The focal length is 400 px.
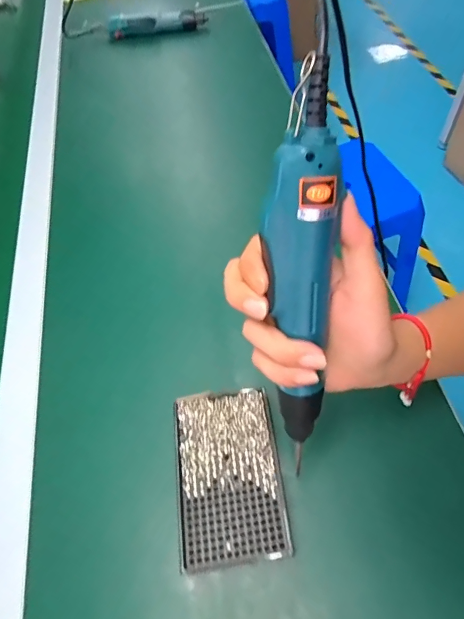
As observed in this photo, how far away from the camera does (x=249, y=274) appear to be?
239 millimetres

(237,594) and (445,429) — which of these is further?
(445,429)

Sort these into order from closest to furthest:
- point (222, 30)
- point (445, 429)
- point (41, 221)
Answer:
point (445, 429), point (41, 221), point (222, 30)

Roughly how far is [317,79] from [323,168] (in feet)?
0.143

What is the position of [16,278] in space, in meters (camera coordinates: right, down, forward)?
(-0.266, -0.040, 0.515)

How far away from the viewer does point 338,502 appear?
0.361m

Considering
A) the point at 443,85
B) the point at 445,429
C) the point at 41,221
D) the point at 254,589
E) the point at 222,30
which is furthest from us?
the point at 443,85

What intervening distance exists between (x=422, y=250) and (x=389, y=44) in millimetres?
1430

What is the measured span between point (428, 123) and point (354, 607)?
6.319ft

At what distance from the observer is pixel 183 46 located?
0.842 metres

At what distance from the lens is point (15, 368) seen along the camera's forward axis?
45.6cm

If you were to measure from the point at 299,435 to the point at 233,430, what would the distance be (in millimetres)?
97

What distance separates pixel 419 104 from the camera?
1.730m

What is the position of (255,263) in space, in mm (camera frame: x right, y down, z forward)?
(14, -28, 237)

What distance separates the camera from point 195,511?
0.350m

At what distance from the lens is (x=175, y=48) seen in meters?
0.844

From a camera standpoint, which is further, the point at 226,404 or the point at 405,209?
the point at 405,209

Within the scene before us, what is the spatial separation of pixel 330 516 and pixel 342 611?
2.56 inches

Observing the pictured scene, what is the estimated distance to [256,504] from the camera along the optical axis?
0.346m

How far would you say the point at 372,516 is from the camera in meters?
0.360

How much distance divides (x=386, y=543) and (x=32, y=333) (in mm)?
422

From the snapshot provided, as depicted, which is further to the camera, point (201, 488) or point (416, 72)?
point (416, 72)

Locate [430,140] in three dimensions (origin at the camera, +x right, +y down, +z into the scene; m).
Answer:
(0.902, -0.768, 1.737)
